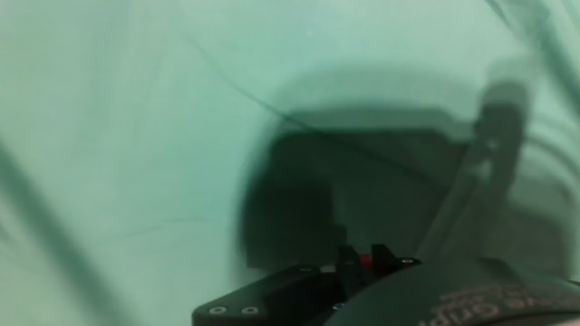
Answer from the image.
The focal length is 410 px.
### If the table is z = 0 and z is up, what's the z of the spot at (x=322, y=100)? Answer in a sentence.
Its height is 0 millimetres.

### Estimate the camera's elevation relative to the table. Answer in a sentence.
It's 222 millimetres up.

